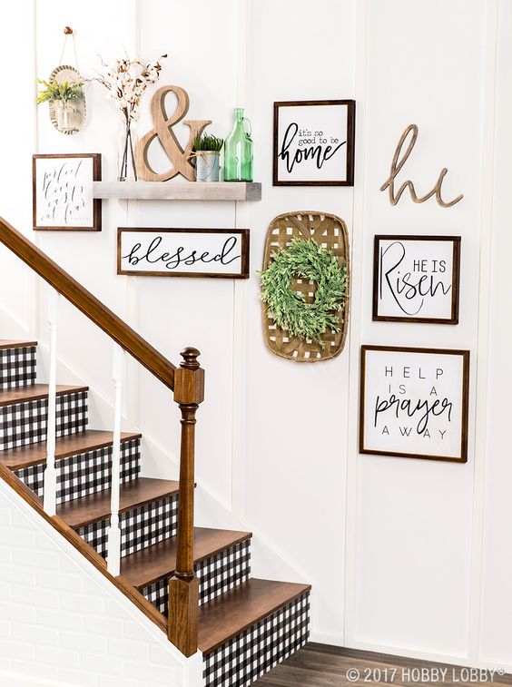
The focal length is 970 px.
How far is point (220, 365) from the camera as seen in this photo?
158 inches

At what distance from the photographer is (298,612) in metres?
3.81

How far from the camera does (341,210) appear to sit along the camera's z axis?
149 inches

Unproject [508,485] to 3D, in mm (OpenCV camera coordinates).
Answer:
(939, 526, 3613)

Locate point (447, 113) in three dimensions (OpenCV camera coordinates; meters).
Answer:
(0.71, -0.85, 3.61)

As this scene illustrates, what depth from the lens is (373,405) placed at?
3777 millimetres

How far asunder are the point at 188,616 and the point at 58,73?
7.76 feet

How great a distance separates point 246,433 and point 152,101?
142cm

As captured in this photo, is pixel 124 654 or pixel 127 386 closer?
pixel 124 654

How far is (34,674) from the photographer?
3.38 metres

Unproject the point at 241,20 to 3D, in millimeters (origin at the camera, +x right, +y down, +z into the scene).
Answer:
(-56, -1285, 3865)

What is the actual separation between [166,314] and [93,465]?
0.71 metres

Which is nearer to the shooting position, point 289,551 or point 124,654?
point 124,654

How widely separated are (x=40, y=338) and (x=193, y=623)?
66.6 inches

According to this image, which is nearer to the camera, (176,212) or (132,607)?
(132,607)

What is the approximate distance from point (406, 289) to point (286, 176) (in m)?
0.66

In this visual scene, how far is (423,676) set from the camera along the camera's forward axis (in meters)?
3.60

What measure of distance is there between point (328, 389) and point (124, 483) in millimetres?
939

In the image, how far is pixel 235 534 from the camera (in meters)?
3.97

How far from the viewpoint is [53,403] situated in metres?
3.25

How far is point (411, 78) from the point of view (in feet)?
12.0
